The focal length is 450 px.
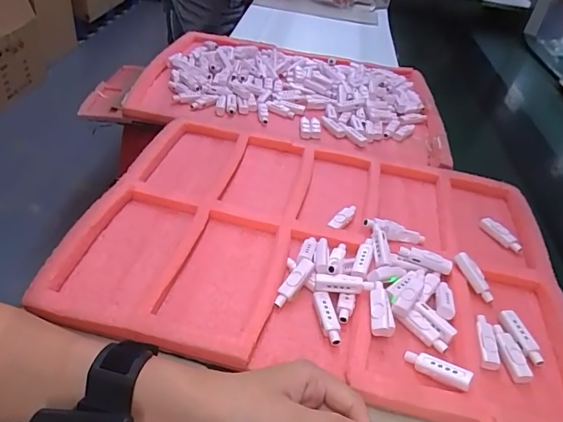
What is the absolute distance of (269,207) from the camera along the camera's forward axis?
1.774 feet

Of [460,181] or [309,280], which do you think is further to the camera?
[460,181]

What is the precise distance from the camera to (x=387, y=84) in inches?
33.48

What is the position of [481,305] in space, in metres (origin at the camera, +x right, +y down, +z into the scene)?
(0.203, 0.097, 0.461)

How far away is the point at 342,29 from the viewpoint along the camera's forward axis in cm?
129.3

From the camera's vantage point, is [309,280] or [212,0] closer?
[309,280]

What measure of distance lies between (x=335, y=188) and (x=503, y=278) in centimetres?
23.7

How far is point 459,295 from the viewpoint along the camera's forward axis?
1.536 feet

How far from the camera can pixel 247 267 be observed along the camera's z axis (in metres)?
0.469

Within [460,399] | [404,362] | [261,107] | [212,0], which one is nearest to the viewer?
[460,399]

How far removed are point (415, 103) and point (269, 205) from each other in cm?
41.4

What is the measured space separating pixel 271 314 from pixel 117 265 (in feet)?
0.537

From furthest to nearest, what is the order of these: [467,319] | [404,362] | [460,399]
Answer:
[467,319]
[404,362]
[460,399]

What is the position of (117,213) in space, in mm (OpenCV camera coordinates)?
(-186, 3, 504)

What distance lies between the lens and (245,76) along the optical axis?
81.3cm

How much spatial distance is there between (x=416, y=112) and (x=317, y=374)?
1.960 ft

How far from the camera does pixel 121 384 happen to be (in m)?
0.303

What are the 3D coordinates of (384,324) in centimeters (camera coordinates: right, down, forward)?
(9.2, 10.1, 40.1)

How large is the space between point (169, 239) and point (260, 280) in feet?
0.375

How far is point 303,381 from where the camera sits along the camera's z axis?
0.309m

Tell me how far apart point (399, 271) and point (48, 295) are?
34.2 cm

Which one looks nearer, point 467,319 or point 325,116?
point 467,319

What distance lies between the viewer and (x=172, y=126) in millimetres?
651
